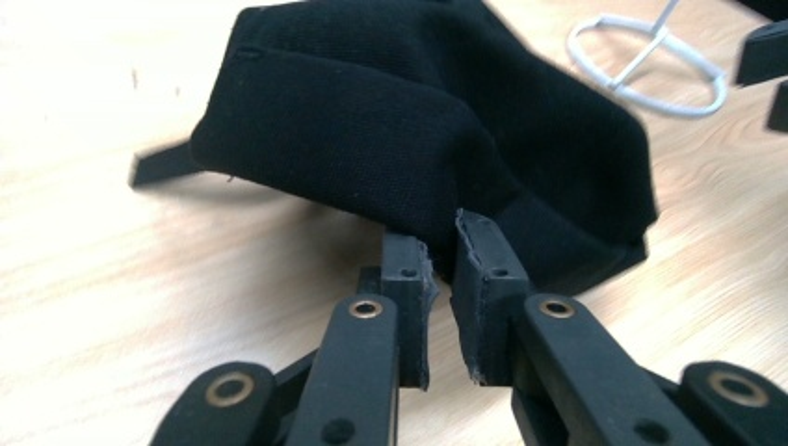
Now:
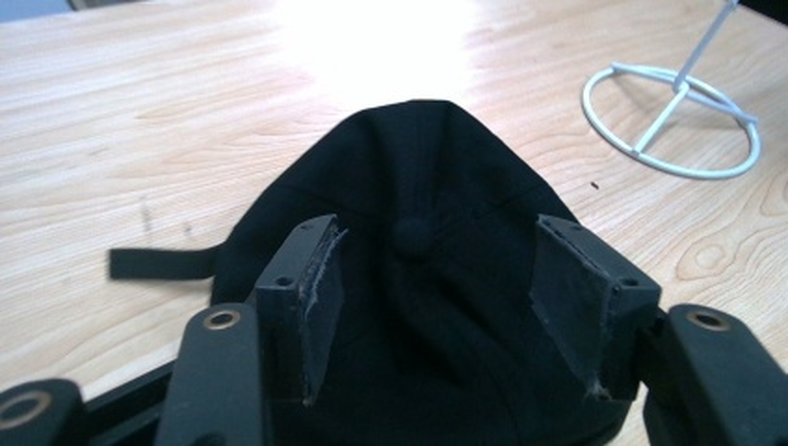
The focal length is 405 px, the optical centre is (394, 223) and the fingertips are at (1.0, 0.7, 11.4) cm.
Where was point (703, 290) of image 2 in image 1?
[669, 196]
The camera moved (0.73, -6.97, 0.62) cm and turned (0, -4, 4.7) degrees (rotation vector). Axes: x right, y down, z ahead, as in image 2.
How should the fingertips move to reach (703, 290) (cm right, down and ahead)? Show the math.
Match in image 1: (669, 196)
Lens distortion: small
Corrected for the turn = (669, 196) rotated by (0, 4, -4.7) degrees = (709, 170)
Parallax in y = 170 - 290 = -120 px
Pixels from centre = 170 - 223 = -53 px
Depth = (focal length * move down - pixels from centre * move ahead) / parallax = (405 * (-6.97) - (-53) * 0.62) / (-120) = (-2822.85 - (-32.86)) / (-120) = -2789.99 / (-120) = 23.2 cm
Right of the camera ~ 17.9 cm
Down from the camera ~ 3.9 cm
Offset = (right, down, depth) - fingertips = (17.9, 3.9, 23.2) - (1.0, 0.7, 11.4) = (16.9, 3.2, 11.8) cm
Between the fingers? no
